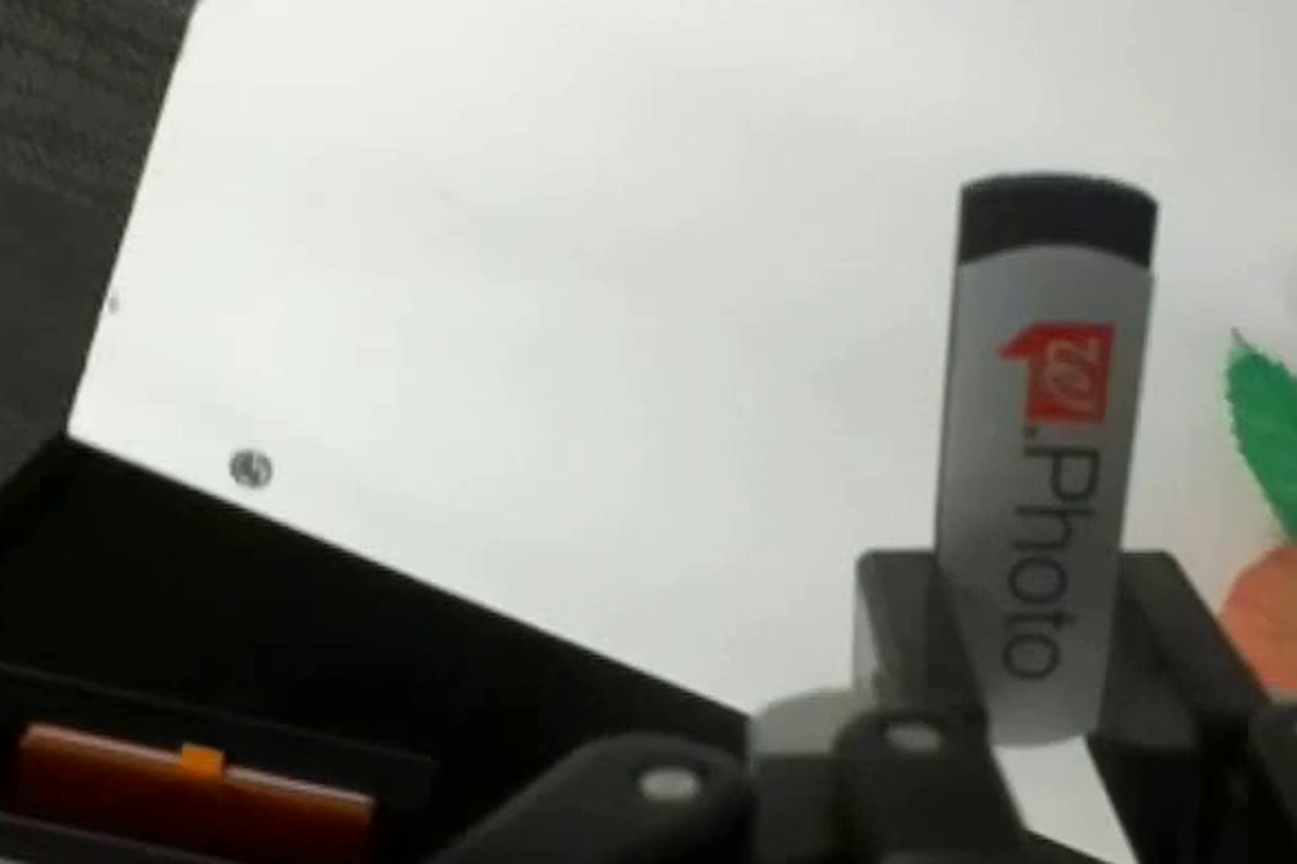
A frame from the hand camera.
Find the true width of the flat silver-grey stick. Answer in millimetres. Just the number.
18
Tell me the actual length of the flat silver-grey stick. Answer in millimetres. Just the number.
56
